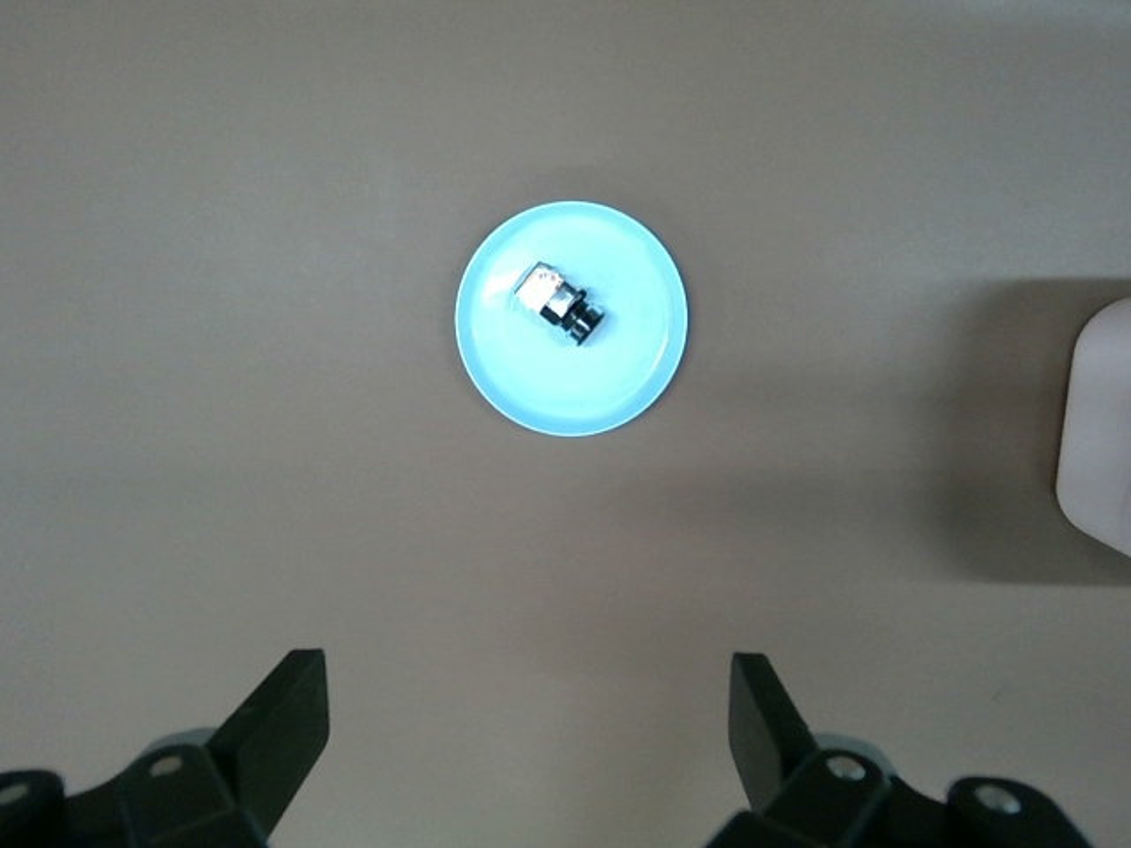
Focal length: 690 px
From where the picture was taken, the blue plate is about 570 millimetres away.
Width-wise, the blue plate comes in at 185 millimetres.
